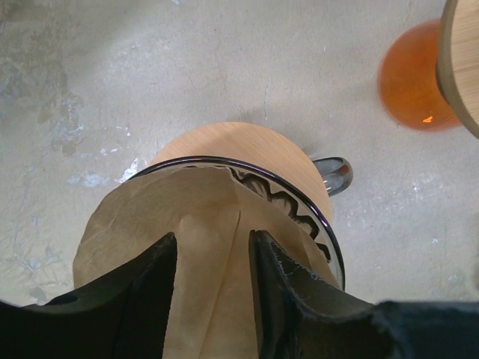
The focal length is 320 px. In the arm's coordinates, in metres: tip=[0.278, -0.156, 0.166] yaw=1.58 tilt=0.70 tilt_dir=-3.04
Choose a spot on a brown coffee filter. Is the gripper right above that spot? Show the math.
Brown coffee filter: at (191, 202)
Where the gripper would land: (218, 235)
Error right in the image ≈ -0.008 m
Error up in the image ≈ 0.019 m
Image right, in the arm's axes = (cos(yaw), sin(yaw)) = (cos(1.58), sin(1.58)) = (-0.009, 1.000)
Image up, in the arm's axes = (-sin(yaw), cos(yaw)) = (-1.000, -0.009)
Move = error right · image right + error up · image up = -0.008 · (-0.009, 1.000) + 0.019 · (-1.000, -0.009) = (-0.019, -0.008) m
New position = tip + move = (0.278, -0.156) + (-0.019, -0.008) = (0.259, -0.164) m
Distance to move = √((-0.019)² + (-0.008)²) = 0.021 m
Lined up (within 0.02 m)? 0.021 ≥ 0.02, so no
